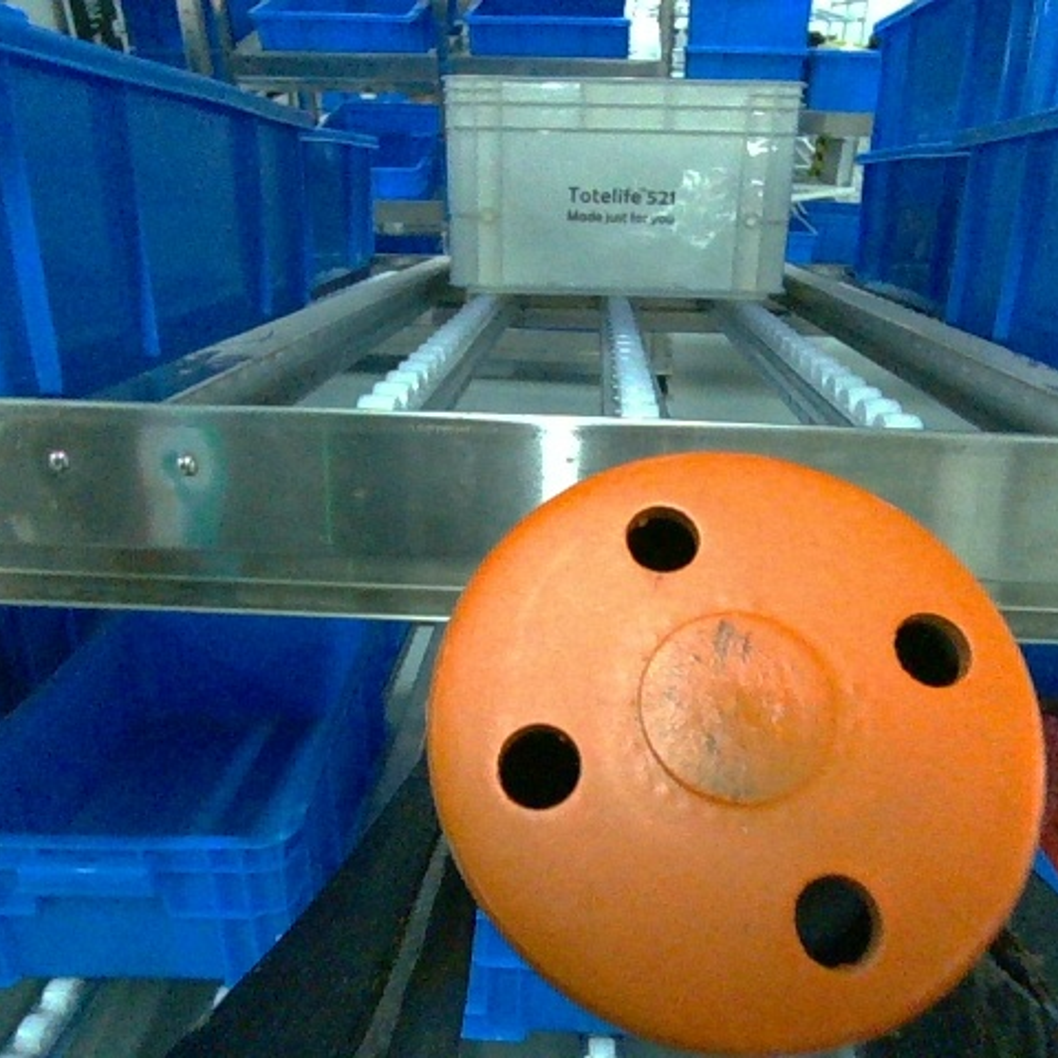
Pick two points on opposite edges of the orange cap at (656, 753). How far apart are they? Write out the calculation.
True size ≈ 4.6 cm
Edges: (430, 753), (1041, 753)
Size in pixels = 1041 - 430 = 611 px
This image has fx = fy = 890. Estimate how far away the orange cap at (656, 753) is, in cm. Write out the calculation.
Distance = focal length * true size / size in pixels = 890 * 4.6 / 611 = 6.7 cm
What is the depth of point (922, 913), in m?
0.063
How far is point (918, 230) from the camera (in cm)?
98.2
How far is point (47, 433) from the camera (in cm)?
36.0
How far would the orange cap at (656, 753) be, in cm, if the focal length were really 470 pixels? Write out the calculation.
Distance = focal length * true size / size in pixels = 470 * 4.6 / 611 = 3.5 cm
